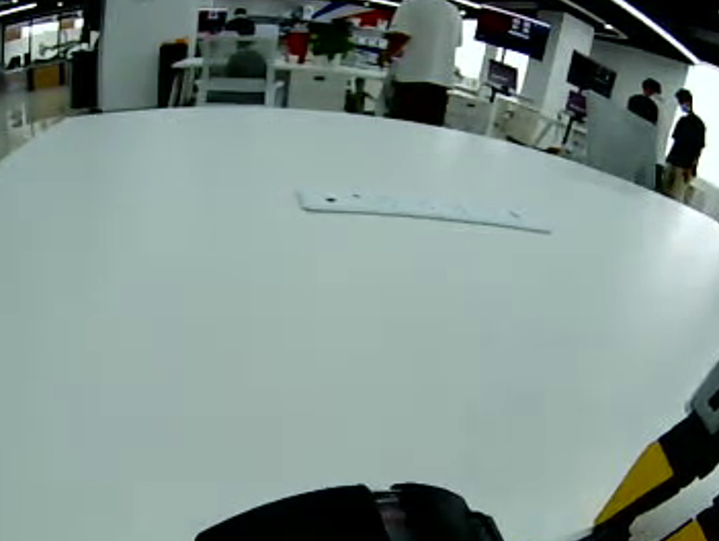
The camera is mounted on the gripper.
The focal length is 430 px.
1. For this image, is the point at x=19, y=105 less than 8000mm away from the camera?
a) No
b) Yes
b) Yes
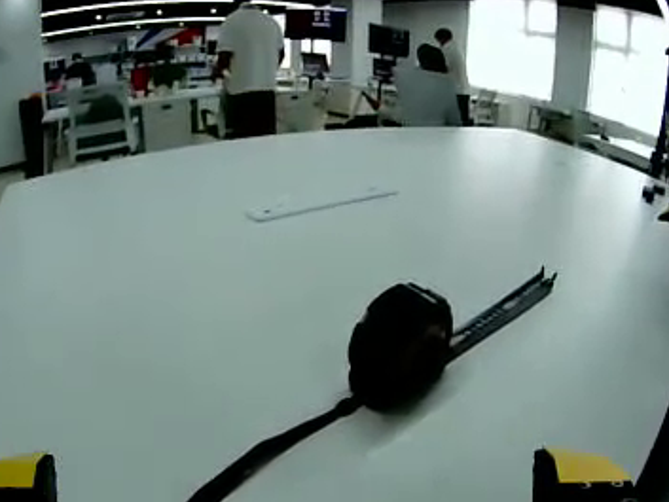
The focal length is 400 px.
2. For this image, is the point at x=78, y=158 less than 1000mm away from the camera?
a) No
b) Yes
a) No
